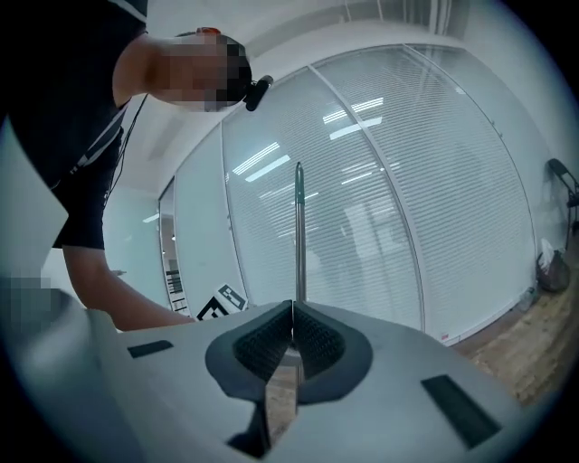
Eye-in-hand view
Estimate the depth separation of the surface at column 302, row 127 relative to the surface at column 392, row 129. In cm, please.
=> 22.5 centimetres.
What's the distance between the surface at column 302, row 127 and the surface at column 249, row 253 (cm)?
=> 90.8 centimetres.
depth check: the surface at column 280, row 174 beyond the surface at column 165, row 259? (yes/no)
=> No.
